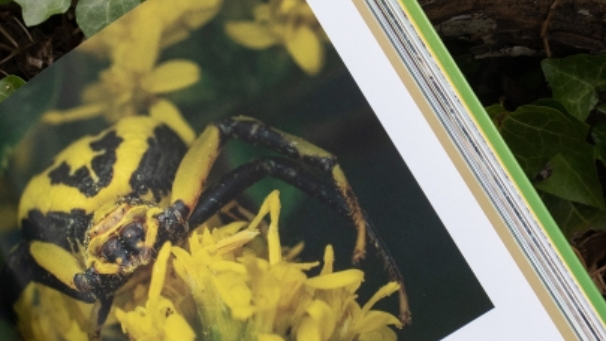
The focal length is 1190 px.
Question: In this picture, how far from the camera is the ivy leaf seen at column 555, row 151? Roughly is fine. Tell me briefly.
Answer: About 487 mm.

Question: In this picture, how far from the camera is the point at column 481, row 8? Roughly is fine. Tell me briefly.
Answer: About 474 mm.

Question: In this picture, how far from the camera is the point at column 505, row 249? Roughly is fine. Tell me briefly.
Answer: About 427 mm.

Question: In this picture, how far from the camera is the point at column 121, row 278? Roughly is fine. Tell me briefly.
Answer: About 423 mm.

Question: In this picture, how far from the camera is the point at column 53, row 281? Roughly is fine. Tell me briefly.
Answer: About 426 mm.

